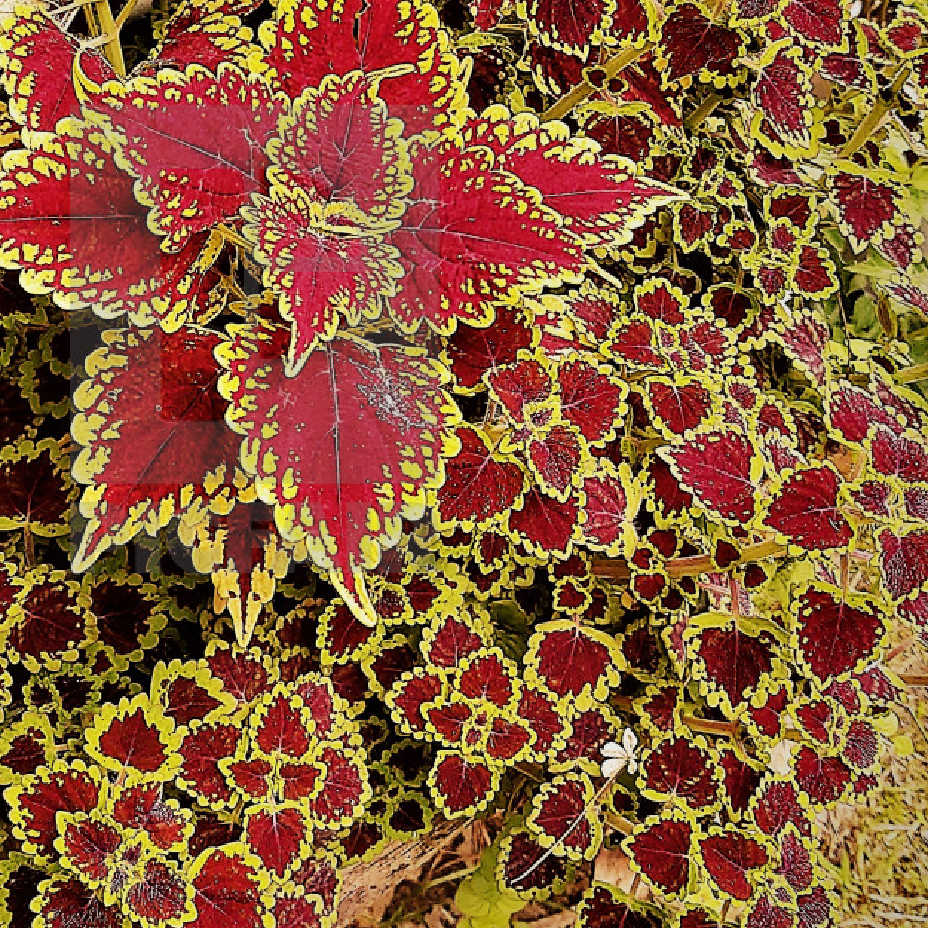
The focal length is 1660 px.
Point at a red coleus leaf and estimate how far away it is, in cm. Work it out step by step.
Pixel: (339, 444)
Endpoints: (278, 330), (371, 618)
Size in the image = sqrt((371 - 278)**2 + (618 - 330)**2) = 303 px
True size ~ 9.8 cm
Distance = focal length * true size / size in the image = 1660 * 9.8 / 303 = 53.7 cm
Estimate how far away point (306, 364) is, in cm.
55.5
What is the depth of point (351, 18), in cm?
60.0
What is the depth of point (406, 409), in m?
0.553
